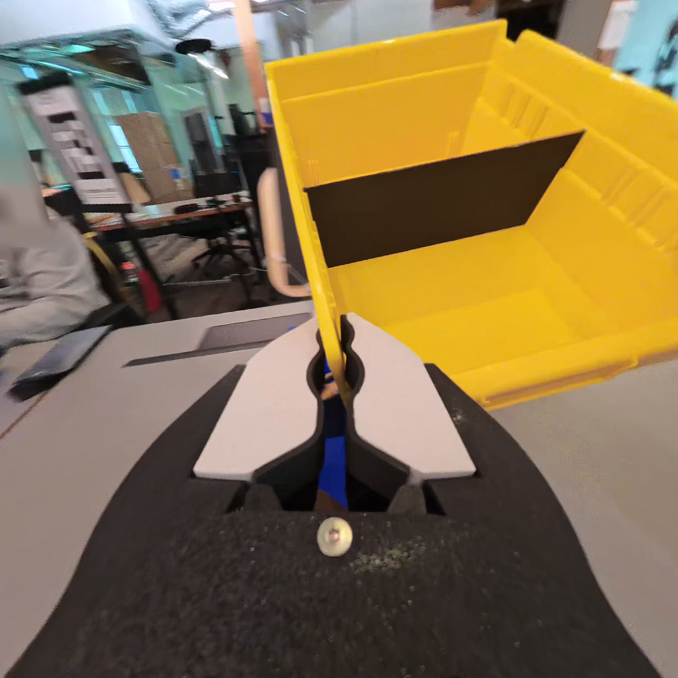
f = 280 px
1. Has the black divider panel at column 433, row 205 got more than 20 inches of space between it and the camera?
Nope.
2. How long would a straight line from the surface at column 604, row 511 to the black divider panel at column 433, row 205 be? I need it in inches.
Approx. 13.7 inches.
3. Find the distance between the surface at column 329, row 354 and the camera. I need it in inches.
Approx. 4.3 inches.
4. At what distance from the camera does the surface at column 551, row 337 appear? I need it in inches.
Approx. 8.1 inches.
